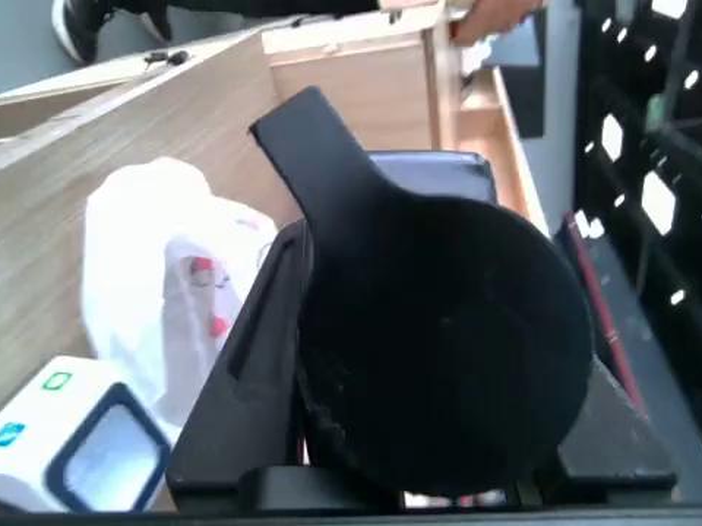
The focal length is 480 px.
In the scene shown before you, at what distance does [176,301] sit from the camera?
0.375 metres

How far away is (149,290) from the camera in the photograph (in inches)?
14.24

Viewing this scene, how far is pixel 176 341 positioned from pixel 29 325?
4.00 inches

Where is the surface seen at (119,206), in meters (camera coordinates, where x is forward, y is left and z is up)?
(0.377, 0.185, 0.045)

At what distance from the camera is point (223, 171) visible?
0.607m

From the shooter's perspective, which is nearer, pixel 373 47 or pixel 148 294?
pixel 148 294

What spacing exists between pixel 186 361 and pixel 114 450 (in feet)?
0.268

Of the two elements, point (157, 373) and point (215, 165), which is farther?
point (215, 165)

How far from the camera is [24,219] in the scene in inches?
13.25

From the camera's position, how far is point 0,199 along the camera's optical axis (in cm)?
32.0

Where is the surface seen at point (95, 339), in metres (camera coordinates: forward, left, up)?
(0.375, 0.203, -0.061)

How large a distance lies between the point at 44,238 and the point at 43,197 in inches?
1.21

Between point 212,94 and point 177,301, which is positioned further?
point 212,94

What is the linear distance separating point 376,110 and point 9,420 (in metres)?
0.664

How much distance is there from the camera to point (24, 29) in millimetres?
1100

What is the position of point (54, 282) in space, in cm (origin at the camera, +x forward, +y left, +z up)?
(35.9, 22.6, -1.5)

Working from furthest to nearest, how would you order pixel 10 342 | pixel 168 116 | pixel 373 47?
pixel 373 47 > pixel 168 116 > pixel 10 342

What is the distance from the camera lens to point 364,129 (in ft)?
2.678

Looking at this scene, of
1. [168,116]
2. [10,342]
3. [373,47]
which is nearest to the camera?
[10,342]

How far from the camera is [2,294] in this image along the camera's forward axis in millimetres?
318

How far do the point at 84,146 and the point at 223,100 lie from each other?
0.257 metres

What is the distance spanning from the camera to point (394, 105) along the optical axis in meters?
0.791

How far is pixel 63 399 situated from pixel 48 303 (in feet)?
0.257
